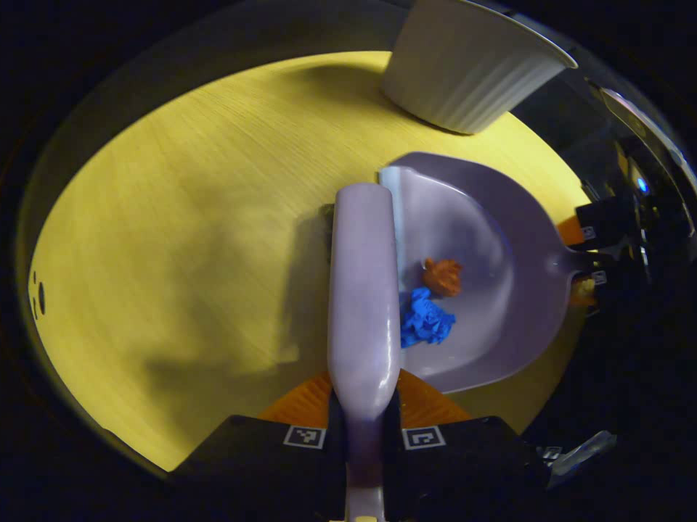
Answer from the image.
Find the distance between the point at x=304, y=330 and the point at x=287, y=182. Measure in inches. 5.2 inches.
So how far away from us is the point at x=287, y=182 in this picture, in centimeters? 17.9 centimeters.
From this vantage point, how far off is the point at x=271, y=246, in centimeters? 16.5 centimeters.
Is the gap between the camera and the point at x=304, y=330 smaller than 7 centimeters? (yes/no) No.
